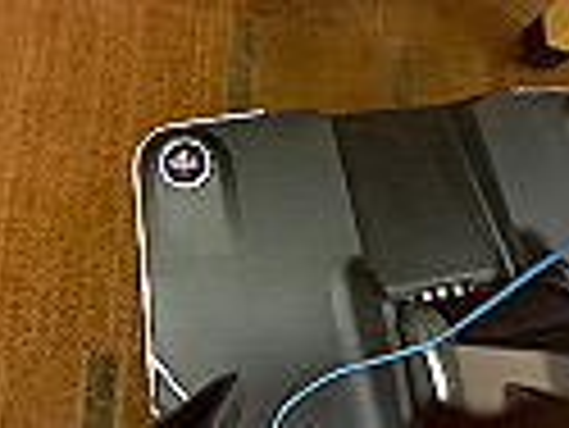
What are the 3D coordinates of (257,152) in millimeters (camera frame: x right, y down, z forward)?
(-30, -69, 468)

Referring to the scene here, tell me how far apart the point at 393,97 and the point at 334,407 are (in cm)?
61.9

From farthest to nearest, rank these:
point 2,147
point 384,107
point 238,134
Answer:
point 384,107
point 2,147
point 238,134

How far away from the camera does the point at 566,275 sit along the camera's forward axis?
18.35 inches

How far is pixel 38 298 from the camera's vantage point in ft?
2.17

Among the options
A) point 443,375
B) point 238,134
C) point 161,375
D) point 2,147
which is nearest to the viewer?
point 443,375

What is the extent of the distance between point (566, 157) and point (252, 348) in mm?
456

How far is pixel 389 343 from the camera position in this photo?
0.39m

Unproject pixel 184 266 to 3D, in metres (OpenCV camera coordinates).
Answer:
(-0.102, 0.054, 0.429)

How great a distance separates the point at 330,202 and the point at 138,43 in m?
0.53

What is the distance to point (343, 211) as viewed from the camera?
1.495 ft

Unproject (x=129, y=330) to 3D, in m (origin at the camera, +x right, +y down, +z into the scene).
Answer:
(-0.247, 0.186, 0.671)

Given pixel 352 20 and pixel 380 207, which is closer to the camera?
pixel 380 207

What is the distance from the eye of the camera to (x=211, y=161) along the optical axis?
0.45 m

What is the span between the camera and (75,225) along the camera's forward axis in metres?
0.69

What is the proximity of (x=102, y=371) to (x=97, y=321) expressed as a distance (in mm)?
77

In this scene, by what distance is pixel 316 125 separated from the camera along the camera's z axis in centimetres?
48.5

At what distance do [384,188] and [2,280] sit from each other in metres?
0.60

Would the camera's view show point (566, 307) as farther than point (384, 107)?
No

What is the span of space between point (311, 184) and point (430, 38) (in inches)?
23.11

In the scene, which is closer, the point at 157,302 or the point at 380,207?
the point at 157,302

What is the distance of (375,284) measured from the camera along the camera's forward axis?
415 mm

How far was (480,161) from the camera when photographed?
51.0 cm
